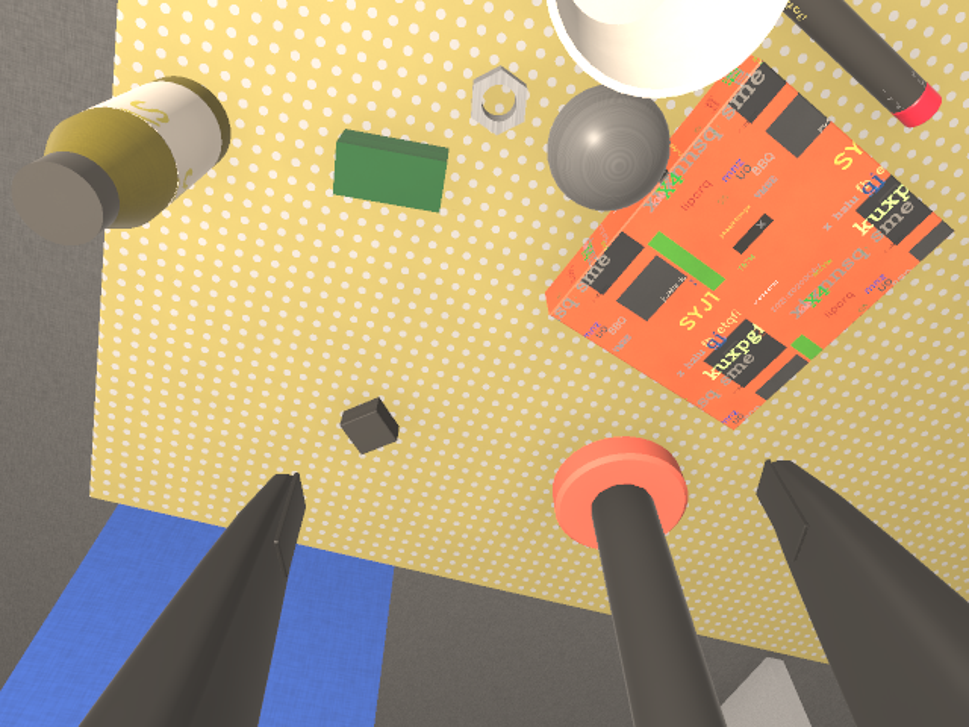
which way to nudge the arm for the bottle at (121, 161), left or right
left
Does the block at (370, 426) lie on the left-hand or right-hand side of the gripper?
left
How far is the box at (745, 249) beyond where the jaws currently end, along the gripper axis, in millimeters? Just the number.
236
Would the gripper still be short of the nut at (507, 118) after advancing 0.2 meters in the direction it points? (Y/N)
Y
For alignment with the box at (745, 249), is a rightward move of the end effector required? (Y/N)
Y
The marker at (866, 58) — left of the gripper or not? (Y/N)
N
